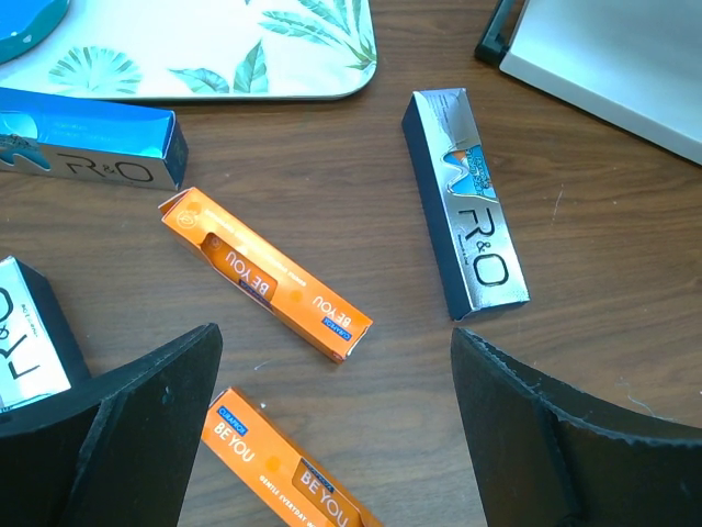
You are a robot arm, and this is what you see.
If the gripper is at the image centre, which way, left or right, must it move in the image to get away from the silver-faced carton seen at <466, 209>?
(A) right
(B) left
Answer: B
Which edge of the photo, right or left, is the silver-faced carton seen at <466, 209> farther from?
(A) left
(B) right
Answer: A
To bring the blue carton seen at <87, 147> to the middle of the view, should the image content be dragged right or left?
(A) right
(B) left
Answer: A
